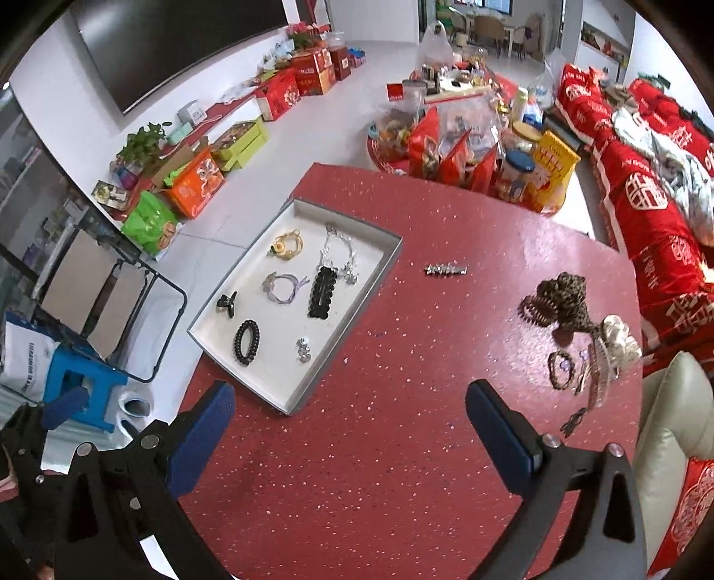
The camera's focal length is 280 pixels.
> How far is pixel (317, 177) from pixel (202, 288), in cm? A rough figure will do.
88 cm
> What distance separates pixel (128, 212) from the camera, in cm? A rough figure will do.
103 cm
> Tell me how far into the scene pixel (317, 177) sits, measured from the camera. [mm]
518 mm
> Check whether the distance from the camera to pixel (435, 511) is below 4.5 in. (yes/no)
no
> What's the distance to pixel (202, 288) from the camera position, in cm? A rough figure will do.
113 cm
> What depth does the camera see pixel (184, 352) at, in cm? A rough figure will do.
101 cm
